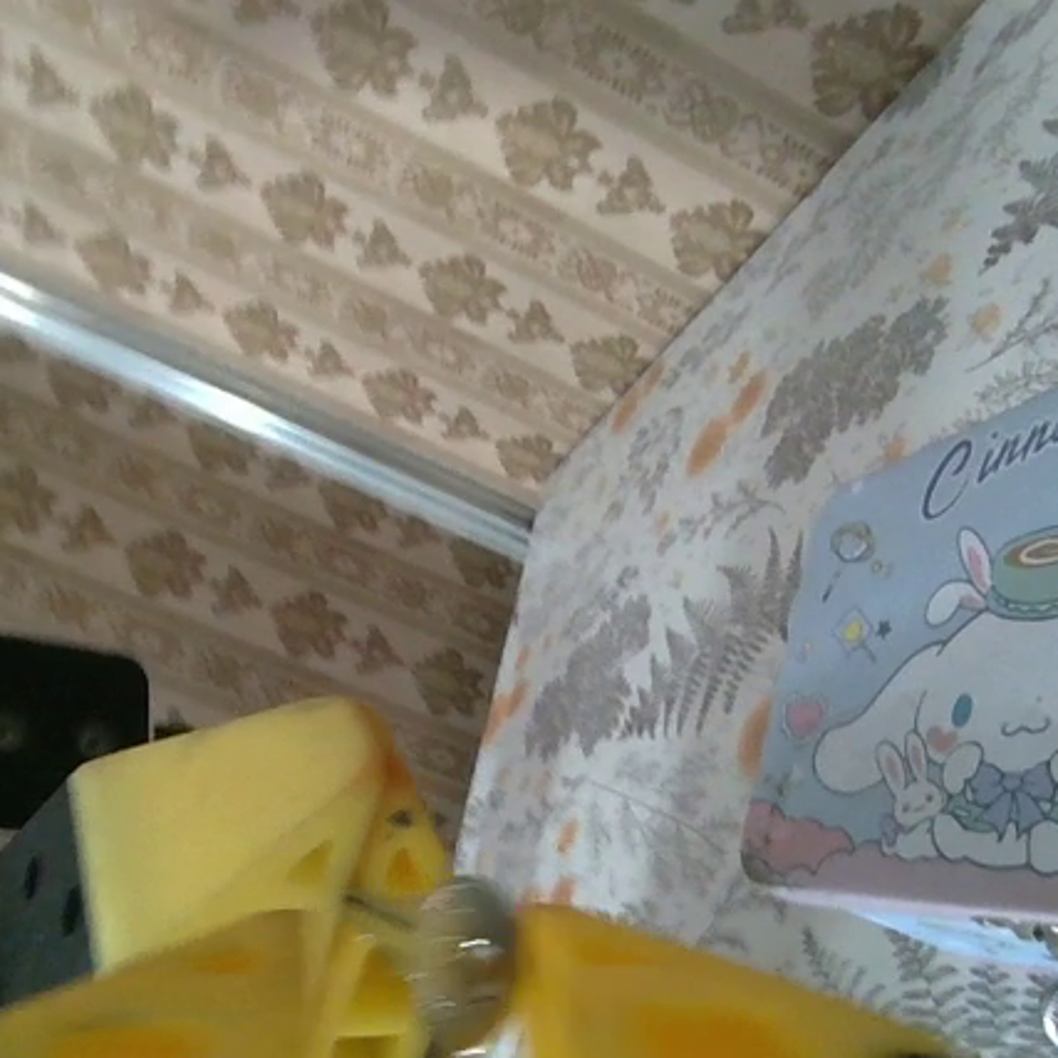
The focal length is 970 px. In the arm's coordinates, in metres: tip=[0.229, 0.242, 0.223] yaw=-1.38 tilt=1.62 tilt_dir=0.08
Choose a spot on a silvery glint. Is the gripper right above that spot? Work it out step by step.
Silvery glint: at (467, 955)
Where the gripper would land: (452, 975)
Gap right in the image ≈ 0.002 m
Gap up in the image ≈ 0.003 m
Image right, in the arm's axes = (cos(yaw), sin(yaw)) = (cos(-1.38), sin(-1.38)) = (0.190, -0.982)
Image up, in the arm's axes = (-sin(yaw), cos(yaw)) = (0.982, 0.190)
Move = gap right × image right + gap up × image up = 0.002 × (0.190, -0.982) + 0.003 × (0.982, 0.190) = (0.003, -0.001) m
Target = tip + move = (0.229, 0.242) + (0.003, -0.001) = (0.232, 0.241) m
Distance to move = √(0.003² + (-0.001)²) = 0.003 m
Lined up (within 0.02 m)? 0.003 < 0.02, so yes
